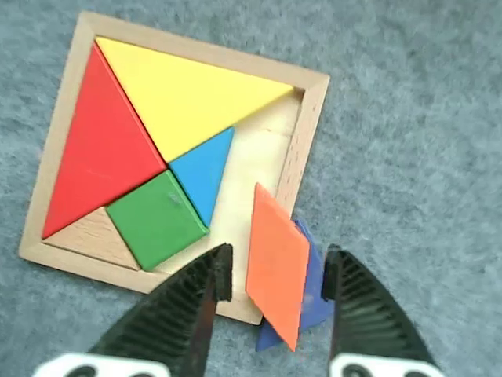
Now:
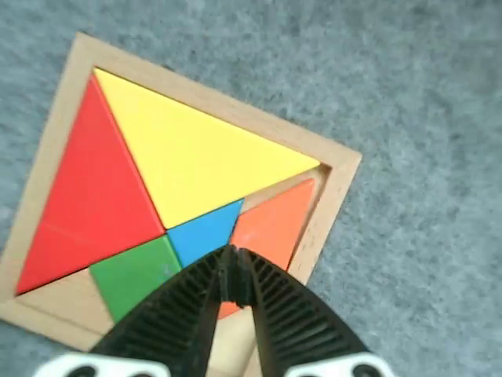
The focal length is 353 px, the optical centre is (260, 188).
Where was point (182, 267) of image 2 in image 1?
[185, 194]
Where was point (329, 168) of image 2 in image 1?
[302, 91]
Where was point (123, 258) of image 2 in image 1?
[134, 192]
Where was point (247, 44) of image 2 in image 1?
[220, 2]
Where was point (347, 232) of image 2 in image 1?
[329, 150]
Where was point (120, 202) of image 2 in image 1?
[127, 143]
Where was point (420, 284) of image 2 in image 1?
[403, 189]
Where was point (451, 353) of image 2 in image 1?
[444, 251]
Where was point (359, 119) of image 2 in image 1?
[324, 50]
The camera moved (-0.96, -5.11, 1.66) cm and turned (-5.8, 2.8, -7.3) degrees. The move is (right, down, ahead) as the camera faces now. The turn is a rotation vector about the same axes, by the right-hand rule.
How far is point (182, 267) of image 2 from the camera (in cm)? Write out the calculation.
Match in image 1: (185, 194)
Lens distortion: small
Without the rotation = (185, 194) rotated by (5.8, -2.8, 7.3) degrees = (169, 147)
Parallax in y = 147 − 267 = -120 px
Pixels from centre = 147 − 188 = -41 px
Depth = (focal length × move down − pixels from centre × move ahead) / parallax = (353 × (-5.11) − (-41) × 1.66) / (-120) = (-1803.83 − (-68.06)) / (-120) = -1735.77 / (-120) = 14.5 cm
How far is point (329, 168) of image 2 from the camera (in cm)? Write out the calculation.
Match in image 1: (302, 91)
Lens distortion: small
Without the rotation = (302, 91) rotated by (5.8, -2.8, 7.3) degrees = (300, 57)
Parallax in y = 57 − 168 = -111 px
Pixels from centre = 57 − 188 = -131 px
Depth = (focal length × move down − pixels from centre × move ahead) / parallax = (353 × (-5.11) − (-131) × 1.66) / (-111) = (-1803.83 − (-217.46)) / (-111) = -1586.37 / (-111) = 14.3 cm
